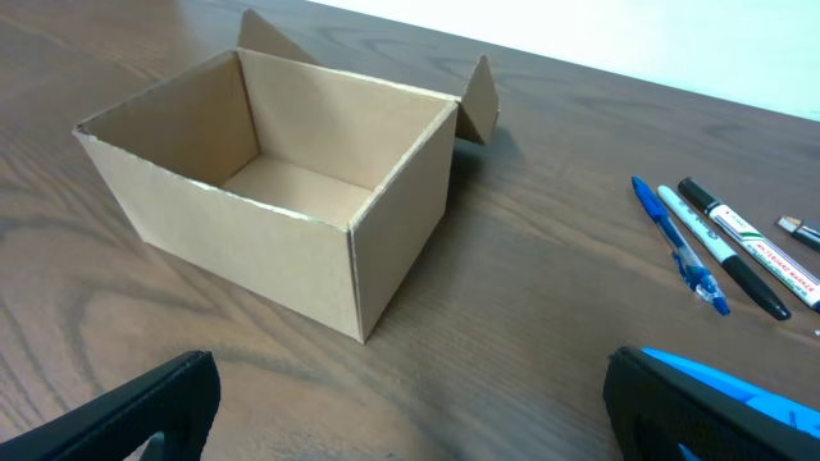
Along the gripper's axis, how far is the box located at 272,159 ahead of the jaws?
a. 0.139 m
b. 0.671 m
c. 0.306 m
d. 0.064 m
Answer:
c
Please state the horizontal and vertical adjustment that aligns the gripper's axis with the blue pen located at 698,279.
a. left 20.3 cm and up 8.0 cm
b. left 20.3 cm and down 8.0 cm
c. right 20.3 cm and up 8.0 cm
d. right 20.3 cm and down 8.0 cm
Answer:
d
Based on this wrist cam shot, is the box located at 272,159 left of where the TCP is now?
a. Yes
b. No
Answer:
a
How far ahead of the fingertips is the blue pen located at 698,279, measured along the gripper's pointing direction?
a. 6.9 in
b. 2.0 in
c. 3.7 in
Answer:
a
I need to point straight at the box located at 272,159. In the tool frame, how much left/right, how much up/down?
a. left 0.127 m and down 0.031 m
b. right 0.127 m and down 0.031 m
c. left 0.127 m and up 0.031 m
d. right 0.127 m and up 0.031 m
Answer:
a
